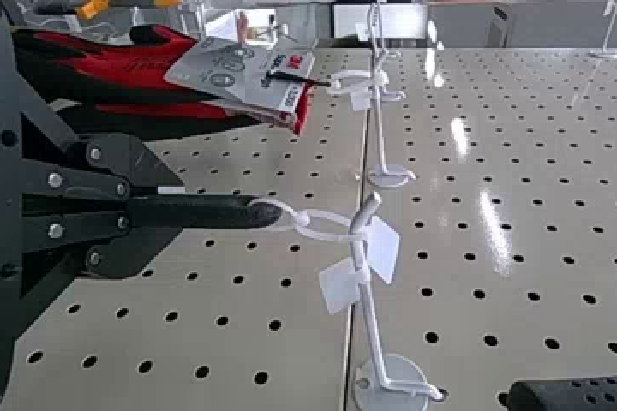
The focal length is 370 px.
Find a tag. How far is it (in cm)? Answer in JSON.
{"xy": [338, 276], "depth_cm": 12.1}
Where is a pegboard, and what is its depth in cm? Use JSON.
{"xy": [540, 218], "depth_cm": 25.4}
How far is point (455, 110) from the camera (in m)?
0.401
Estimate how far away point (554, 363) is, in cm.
17.3
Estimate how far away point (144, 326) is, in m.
0.198
